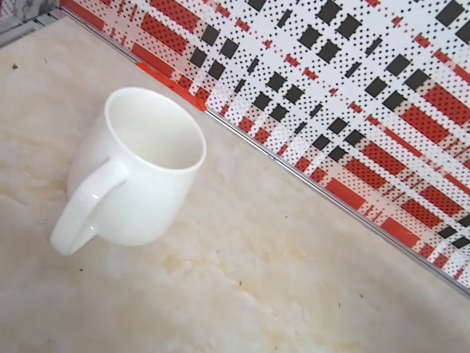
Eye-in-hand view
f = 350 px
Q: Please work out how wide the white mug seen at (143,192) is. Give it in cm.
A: 8 cm
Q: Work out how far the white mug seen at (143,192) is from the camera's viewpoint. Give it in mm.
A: 237 mm
